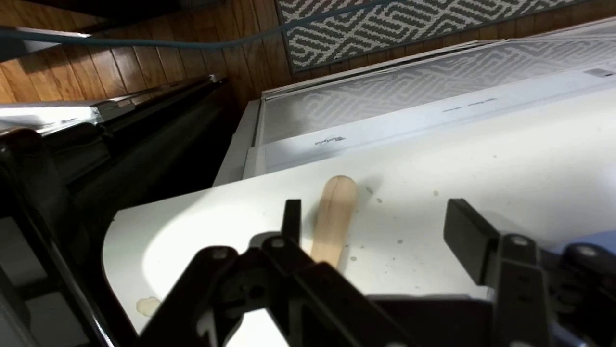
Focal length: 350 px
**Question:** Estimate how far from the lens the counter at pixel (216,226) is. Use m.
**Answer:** 0.173 metres.

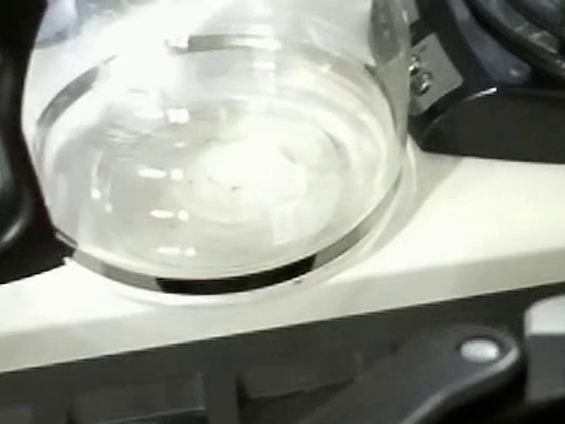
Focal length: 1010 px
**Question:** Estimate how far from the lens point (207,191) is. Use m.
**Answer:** 0.426 metres.

